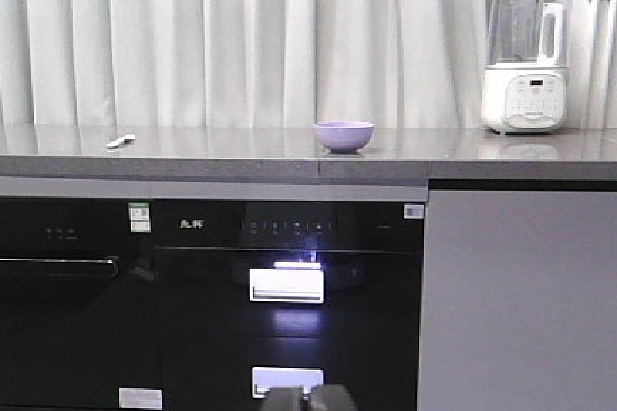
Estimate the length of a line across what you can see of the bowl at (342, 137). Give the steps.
Actual size ~ 11.5 cm
Edges: (317, 137), (371, 137)
Size in pixels = 371 - 317 = 54 px
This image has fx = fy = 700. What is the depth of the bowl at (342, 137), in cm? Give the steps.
Distance from the camera = focal length * actual size / size in pixels = 700 * 11.5 / 54 = 149.1 cm
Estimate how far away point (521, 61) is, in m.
1.86
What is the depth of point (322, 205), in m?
1.49
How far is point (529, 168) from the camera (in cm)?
141.8
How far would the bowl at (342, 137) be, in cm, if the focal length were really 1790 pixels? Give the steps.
Distance from the camera = focal length * actual size / size in pixels = 1790 * 11.5 / 54 = 381.2 cm
